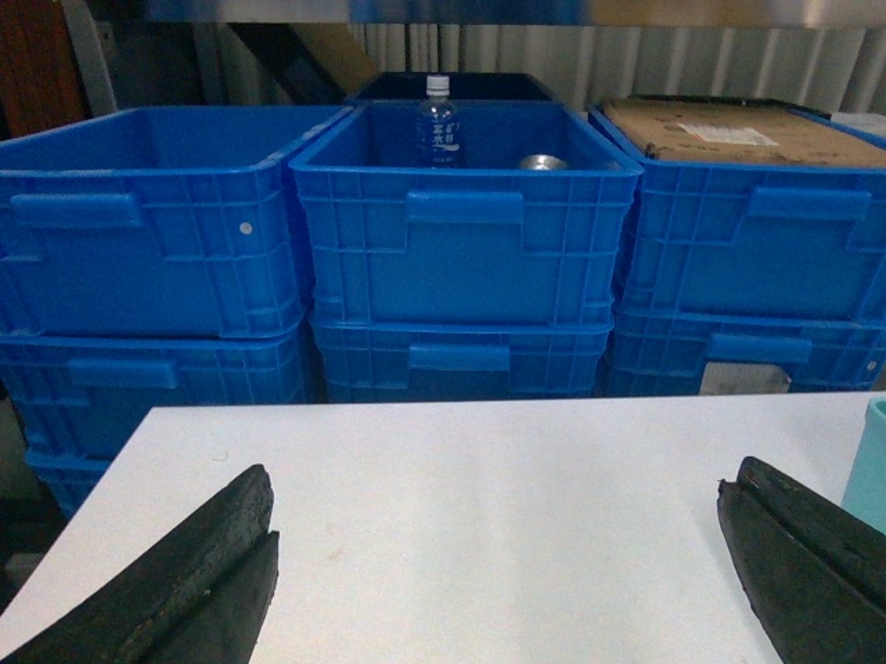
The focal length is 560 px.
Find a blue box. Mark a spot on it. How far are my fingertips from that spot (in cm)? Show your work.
Where the fingertips would meet: pixel (504, 473), depth ≈ 10.0 cm
Blue box: pixel (485, 242), depth ≈ 51.6 cm
Ahead = object depth − fingertip depth = 51.6 − 10.0 = 41.6 cm
Right of the fingertips ≈ 1.9 cm
Down from the fingertips ≈ -11.8 cm
Distance = √(ahead² + right² + down²) = √(41.6² + 1.9² + (-11.8)²) = 43.3 cm
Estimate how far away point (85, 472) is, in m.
0.607
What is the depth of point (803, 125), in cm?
74.8
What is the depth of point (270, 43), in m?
1.174
